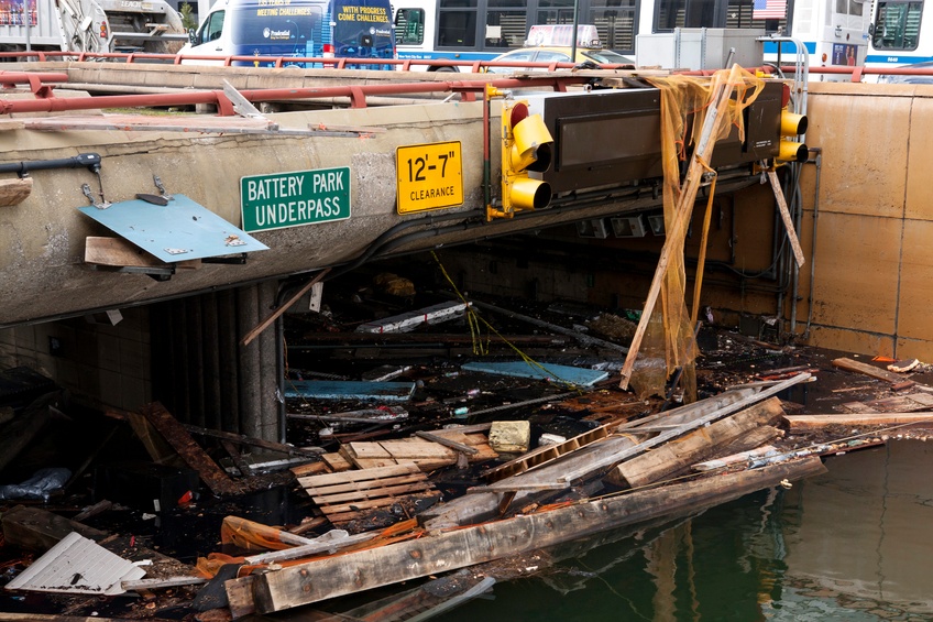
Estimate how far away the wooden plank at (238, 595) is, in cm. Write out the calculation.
Edge pixels: (239, 577), (239, 618)
True span ≈ 30.5 cm
Span in the image = 618 - 577 = 41 px
Focal length ≈ 1080 px
Depth = focal length · true span / span in the image = 1080 · 30.5 / 41 = 803.4 cm
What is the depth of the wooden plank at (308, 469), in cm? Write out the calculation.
Edge pixels: (291, 471), (328, 465)
True span ≈ 37.2 cm
Span in the image = √((328 - 291)² + (471 - 465)²) = 37 px
Depth = focal length · true span / span in the image = 1080 · 37.2 / 37 = 1085.8 cm
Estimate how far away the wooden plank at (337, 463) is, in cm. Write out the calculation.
Edge pixels: (321, 455), (353, 465)
True span ≈ 32.6 cm
Span in the image = √((353 - 321)² + (465 - 455)²) = 34 px
Depth = focal length · true span / span in the image = 1080 · 32.6 / 34 = 1035.5 cm
